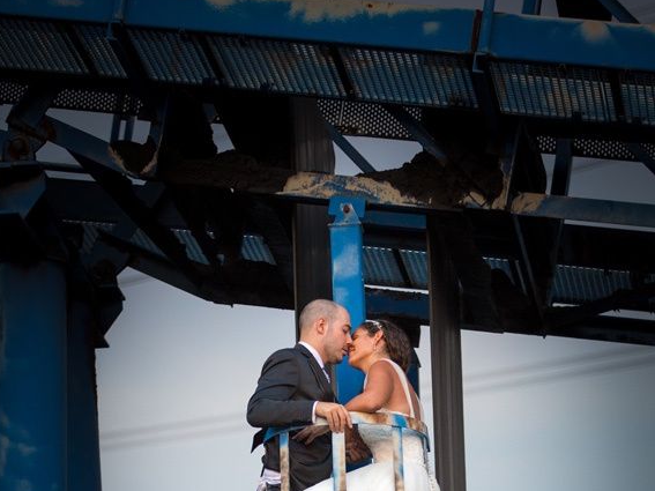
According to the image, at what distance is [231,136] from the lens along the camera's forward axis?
1404cm

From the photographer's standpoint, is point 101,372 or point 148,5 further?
point 101,372

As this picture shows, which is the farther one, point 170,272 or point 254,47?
point 170,272

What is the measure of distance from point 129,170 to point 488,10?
2833 millimetres

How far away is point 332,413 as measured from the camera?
34.4ft

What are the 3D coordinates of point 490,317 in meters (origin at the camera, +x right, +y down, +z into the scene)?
(1.44, 0.63, 16.63)

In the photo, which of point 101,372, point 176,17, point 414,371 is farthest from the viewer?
point 101,372

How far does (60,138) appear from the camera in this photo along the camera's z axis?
1339 cm

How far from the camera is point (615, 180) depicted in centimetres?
2411

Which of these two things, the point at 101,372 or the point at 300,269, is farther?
the point at 101,372

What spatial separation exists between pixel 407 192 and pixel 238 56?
5.13ft

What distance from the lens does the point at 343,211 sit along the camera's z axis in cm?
1292

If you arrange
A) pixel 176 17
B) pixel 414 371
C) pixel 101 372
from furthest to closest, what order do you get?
1. pixel 101 372
2. pixel 414 371
3. pixel 176 17

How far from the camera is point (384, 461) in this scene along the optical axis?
35.8ft

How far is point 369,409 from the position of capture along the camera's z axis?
10.9 metres

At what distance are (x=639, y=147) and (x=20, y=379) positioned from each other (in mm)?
5710

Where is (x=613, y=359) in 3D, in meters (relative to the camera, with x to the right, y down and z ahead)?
(3.91, 1.56, 25.67)

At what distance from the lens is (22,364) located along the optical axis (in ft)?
43.6

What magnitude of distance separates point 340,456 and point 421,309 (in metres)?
6.70

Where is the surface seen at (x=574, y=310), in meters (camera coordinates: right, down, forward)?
(2.24, 0.59, 17.09)

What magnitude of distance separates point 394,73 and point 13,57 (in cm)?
265

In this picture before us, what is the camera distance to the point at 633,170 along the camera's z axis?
78.9 feet

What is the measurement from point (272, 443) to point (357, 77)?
2.96 meters
